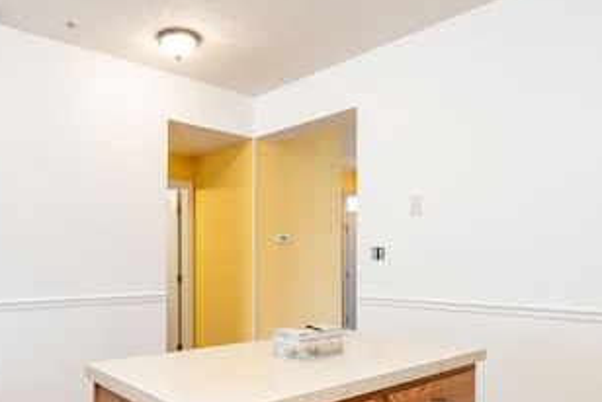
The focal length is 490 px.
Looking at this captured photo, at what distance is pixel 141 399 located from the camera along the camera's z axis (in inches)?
42.0

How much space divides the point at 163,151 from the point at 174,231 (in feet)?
5.64

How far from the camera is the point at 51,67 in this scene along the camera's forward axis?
3200 millimetres

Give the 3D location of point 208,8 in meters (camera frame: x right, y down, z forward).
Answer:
(-0.57, -1.09, 3.00)

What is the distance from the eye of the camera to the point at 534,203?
275 centimetres

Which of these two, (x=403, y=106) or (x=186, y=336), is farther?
(x=186, y=336)

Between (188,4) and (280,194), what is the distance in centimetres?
212

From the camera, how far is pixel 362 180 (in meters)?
3.55

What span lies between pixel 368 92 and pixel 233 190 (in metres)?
1.64

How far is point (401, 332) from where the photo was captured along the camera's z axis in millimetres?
3197

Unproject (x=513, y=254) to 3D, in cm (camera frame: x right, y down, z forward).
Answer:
(114, 32, 278)

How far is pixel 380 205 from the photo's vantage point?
3.43 metres

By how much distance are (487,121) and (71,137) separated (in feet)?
8.53

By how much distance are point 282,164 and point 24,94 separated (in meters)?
2.35

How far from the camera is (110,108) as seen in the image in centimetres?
348

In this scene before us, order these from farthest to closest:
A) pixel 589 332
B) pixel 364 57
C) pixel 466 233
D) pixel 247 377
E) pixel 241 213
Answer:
1. pixel 241 213
2. pixel 364 57
3. pixel 466 233
4. pixel 589 332
5. pixel 247 377

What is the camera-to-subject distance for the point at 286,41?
3.47 metres

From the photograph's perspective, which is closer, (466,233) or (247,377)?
(247,377)

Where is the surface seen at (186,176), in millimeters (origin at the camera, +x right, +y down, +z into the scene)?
(-1252, -224, 5192)

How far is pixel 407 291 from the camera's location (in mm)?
3194

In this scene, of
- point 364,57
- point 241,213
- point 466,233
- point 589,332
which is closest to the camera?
point 589,332

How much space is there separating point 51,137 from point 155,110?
2.81 ft

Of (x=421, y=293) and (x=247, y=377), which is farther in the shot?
(x=421, y=293)
